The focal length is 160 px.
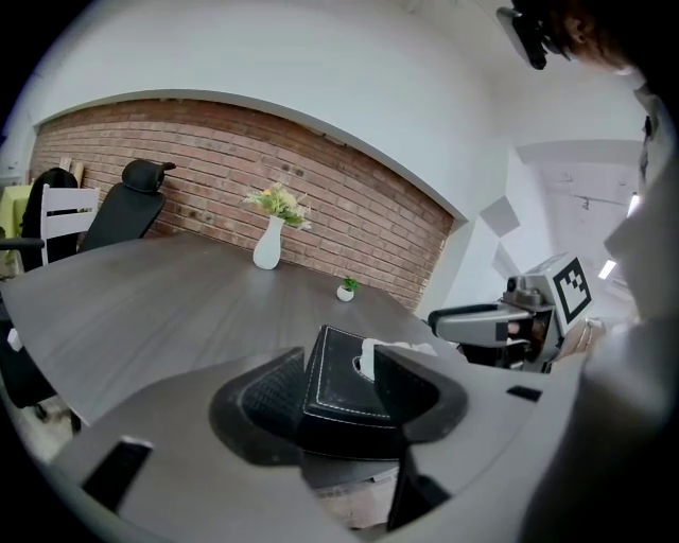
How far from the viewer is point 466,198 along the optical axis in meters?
0.84

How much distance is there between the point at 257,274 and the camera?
1.701ft

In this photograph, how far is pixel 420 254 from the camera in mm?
1028

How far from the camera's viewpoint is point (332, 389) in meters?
0.12

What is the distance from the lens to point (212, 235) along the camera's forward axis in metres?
0.67

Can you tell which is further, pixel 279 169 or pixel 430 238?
pixel 430 238

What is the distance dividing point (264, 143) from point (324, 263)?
692 millimetres

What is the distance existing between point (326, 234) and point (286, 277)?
1.107ft

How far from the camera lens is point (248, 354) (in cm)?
21.3

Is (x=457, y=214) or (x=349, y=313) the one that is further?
(x=457, y=214)

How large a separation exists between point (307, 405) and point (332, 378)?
0.04 metres

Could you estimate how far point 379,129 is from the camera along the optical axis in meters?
0.61

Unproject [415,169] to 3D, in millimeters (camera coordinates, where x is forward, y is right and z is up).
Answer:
(709, 388, 534)

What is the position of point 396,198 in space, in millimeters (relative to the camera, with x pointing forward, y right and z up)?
(872, 327, 429)

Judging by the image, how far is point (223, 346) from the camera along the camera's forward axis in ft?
0.67

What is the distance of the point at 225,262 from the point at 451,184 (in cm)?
122.1

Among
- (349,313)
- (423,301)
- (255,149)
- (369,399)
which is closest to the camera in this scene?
(369,399)

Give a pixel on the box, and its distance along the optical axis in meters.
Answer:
(330, 388), 0.116 meters
